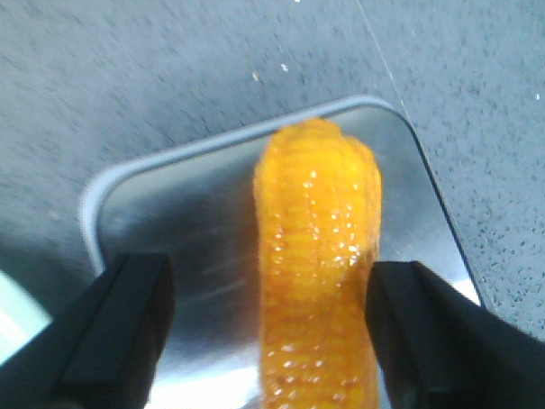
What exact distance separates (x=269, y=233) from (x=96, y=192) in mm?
84

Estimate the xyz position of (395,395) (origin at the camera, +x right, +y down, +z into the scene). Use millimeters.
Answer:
(24, 38, 89)

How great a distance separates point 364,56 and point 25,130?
0.563ft

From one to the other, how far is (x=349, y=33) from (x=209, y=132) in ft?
0.312

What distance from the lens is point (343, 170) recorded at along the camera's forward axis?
135 mm

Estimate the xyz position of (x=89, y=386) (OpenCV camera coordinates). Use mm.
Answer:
(-29, 28, 71)

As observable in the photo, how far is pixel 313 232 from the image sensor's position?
5.16 inches

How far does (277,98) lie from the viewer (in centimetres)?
22.4

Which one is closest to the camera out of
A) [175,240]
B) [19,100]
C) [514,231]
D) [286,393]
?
[286,393]

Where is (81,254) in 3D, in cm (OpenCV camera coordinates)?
(-8.3, 2.2, 19.4)

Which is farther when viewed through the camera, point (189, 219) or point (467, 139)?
point (467, 139)

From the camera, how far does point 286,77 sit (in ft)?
0.743

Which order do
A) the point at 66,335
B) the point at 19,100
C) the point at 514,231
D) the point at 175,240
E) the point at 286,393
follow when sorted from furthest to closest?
the point at 514,231 > the point at 19,100 > the point at 175,240 > the point at 286,393 > the point at 66,335

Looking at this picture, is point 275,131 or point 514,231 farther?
point 514,231

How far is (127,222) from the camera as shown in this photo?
0.166 m

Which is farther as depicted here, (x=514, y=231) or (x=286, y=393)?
(x=514, y=231)

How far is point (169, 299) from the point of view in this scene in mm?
110

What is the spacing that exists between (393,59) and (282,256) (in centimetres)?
15.6

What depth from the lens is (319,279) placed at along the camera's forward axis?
129mm

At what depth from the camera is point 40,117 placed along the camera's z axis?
20.2cm

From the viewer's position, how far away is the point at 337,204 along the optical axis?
5.24 inches

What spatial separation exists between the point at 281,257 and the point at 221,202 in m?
0.050

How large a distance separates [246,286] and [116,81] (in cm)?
11.8
